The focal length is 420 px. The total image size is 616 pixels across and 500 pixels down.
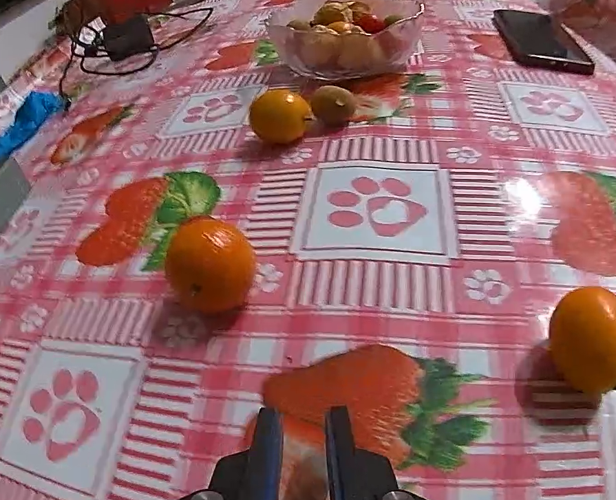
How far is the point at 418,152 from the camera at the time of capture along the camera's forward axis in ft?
0.762

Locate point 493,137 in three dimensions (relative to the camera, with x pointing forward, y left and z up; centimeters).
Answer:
(23.4, -11.1, 7.1)

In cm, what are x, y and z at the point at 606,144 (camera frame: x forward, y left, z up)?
(22.0, -19.1, 7.5)

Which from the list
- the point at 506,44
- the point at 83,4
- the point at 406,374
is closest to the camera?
the point at 406,374

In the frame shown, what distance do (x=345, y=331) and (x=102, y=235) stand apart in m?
0.157

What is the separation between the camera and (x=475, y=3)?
17.80 inches

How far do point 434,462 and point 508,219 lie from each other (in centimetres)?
12.0

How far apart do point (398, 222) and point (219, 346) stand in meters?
0.098

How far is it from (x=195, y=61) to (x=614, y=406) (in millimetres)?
443

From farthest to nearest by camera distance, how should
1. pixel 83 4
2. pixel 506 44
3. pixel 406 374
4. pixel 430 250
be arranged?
pixel 83 4 → pixel 506 44 → pixel 430 250 → pixel 406 374

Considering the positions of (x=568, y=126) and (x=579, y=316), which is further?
(x=568, y=126)

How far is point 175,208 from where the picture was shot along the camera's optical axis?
230 mm

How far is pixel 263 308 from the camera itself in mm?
172

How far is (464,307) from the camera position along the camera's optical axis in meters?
0.158

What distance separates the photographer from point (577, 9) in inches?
15.42

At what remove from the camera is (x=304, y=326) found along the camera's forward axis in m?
0.163

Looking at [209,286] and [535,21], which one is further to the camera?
[535,21]

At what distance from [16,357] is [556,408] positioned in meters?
0.245

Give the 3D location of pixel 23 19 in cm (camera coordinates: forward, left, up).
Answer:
(189.7, 171.2, 149.9)

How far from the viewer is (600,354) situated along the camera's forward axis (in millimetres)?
108

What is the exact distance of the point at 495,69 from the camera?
0.993 ft

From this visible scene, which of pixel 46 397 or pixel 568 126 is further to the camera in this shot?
pixel 568 126

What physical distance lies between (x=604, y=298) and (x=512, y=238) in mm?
67
